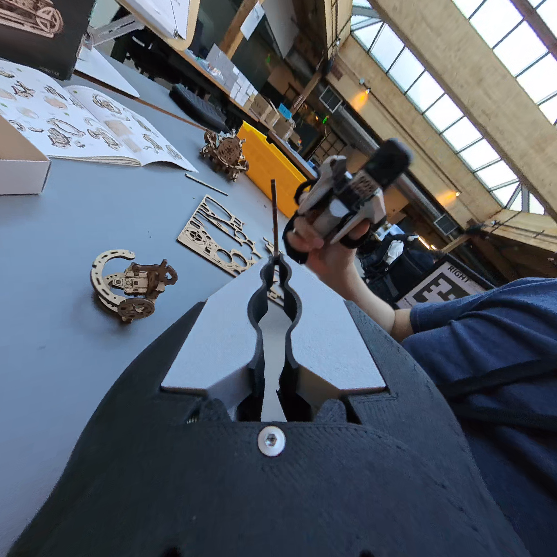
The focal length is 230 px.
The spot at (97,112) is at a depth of 0.325 m.
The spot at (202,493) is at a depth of 0.043 m.
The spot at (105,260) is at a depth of 0.167 m.
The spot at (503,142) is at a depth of 3.456 m.
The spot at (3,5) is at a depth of 0.241 m.
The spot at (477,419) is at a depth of 0.227 m.
